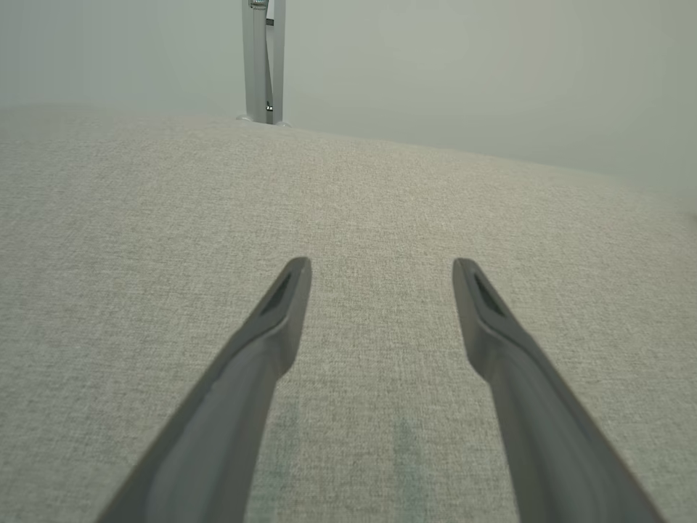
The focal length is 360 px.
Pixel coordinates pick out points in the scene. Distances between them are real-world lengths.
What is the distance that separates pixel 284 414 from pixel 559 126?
70.0cm

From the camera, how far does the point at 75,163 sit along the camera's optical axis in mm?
248

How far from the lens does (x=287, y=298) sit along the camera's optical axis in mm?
88

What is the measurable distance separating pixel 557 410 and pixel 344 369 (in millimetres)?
105

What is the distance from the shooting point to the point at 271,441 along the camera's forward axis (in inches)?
5.23

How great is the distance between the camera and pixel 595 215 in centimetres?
28.5

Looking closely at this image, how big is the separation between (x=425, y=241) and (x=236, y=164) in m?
0.152

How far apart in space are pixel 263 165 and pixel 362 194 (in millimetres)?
81

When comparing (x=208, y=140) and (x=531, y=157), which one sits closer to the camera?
(x=208, y=140)

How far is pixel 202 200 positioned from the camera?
0.227 metres

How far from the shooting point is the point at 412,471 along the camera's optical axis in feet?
0.431

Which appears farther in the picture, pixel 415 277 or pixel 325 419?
pixel 415 277

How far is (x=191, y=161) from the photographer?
0.861 ft

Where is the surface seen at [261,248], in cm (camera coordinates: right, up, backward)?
(-4.7, 0.8, -19.9)

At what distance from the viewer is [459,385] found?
15.5 cm

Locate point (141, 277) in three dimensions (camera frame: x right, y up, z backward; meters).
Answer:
(-0.100, -0.008, -0.177)

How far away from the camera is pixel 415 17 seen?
521 millimetres

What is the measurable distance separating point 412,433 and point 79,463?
0.386 feet

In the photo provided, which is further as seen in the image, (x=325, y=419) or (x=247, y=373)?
(x=325, y=419)

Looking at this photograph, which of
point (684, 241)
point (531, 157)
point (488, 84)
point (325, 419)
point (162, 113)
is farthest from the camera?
point (531, 157)

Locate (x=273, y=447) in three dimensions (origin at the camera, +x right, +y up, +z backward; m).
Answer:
(-0.027, -0.068, -0.132)

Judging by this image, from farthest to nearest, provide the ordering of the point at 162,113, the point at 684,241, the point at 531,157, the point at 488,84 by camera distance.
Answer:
1. the point at 531,157
2. the point at 488,84
3. the point at 162,113
4. the point at 684,241

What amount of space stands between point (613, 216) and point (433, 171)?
0.163m
